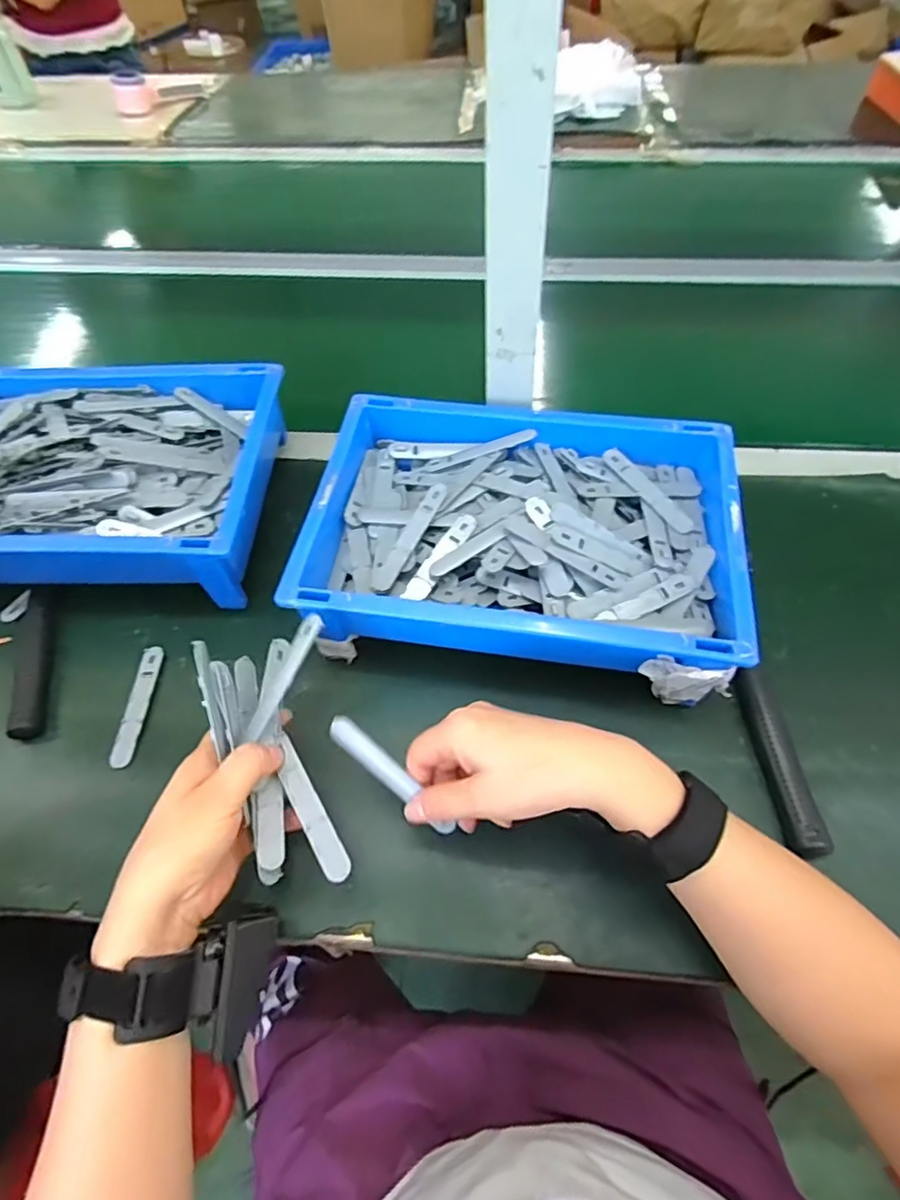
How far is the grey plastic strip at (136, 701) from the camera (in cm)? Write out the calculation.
Opposite edges: (157, 646), (117, 769)
Real size: about 9.7 cm
Size in the image = sqrt((157 - 117)^2 + (769 - 646)^2) = 129 px
Focal length: about 600 px
Distance = focal length * real size / size in the image = 600 * 9.7 / 129 = 45.1 cm
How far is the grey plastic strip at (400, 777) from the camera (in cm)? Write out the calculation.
Opposite edges: (332, 721), (454, 831)
Real size: about 10.0 cm
Size in the image = sqrt((454 - 332)^2 + (831 - 721)^2) = 164 px
Distance = focal length * real size / size in the image = 600 * 10.0 / 164 = 36.6 cm
